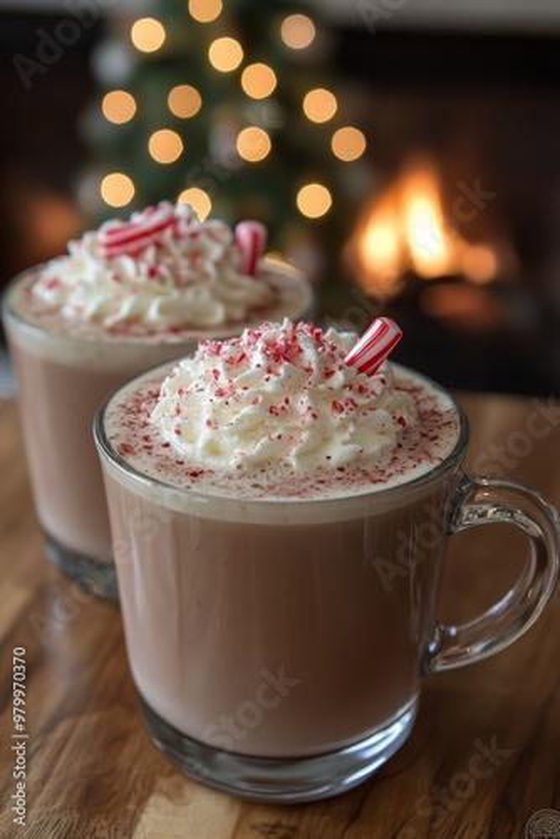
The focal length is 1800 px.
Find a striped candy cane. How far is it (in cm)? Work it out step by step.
Position in the image: (136, 232)
Edge pixels: (103, 249), (173, 212)
Size in pixels = sqrt((173 - 103)^2 + (249 - 212)^2) = 79 px
Actual size: about 2.5 cm
Depth = focal length * actual size / size in pixels = 1800 * 2.5 / 79 = 57.0 cm
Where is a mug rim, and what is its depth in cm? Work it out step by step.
Position in the image: (280, 500)
Edge pixels: (103, 457), (458, 463)
Size in pixels = sqrt((458 - 103)^2 + (463 - 457)^2) = 355 px
Actual size: about 8.6 cm
Depth = focal length * actual size / size in pixels = 1800 * 8.6 / 355 = 43.6 cm
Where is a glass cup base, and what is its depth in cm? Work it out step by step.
Position in the image: (280, 771)
Edge pixels: (166, 757), (384, 760)
Size in pixels = sqrt((384 - 166)^2 + (760 - 757)^2) = 218 px
Actual size: about 5.6 cm
Depth = focal length * actual size / size in pixels = 1800 * 5.6 / 218 = 46.2 cm
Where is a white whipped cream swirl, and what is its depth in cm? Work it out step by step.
Position in the image: (282, 401)
Edge pixels: (161, 398), (413, 408)
Size in pixels = sqrt((413 - 161)^2 + (408 - 398)^2) = 252 px
Actual size: about 6.2 cm
Depth = focal length * actual size / size in pixels = 1800 * 6.2 / 252 = 44.3 cm
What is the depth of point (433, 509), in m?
0.441
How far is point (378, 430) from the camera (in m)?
0.444
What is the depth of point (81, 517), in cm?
55.5
